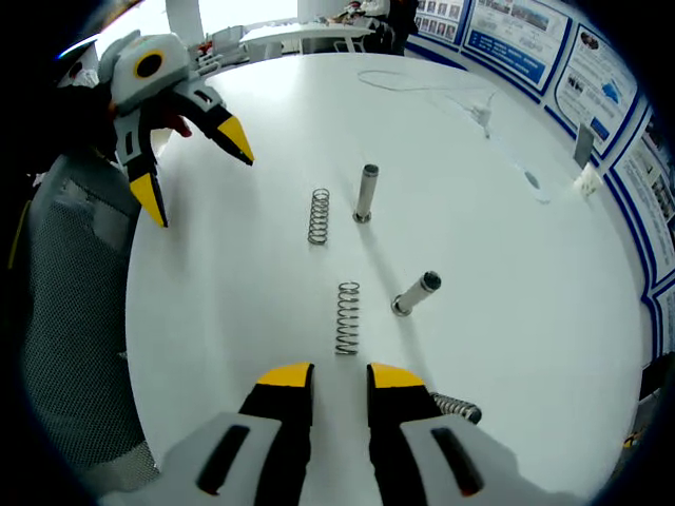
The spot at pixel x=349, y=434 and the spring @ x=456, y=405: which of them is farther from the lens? The spot at pixel x=349, y=434, it's more distant.
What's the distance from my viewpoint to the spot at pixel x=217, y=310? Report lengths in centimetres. Close to 15.3 cm.
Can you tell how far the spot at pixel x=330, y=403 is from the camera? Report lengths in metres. Close to 0.130 m.
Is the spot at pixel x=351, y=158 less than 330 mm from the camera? Yes
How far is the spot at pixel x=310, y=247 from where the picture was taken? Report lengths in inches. Its depth is about 7.1 in.
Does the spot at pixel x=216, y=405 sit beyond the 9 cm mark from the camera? Yes
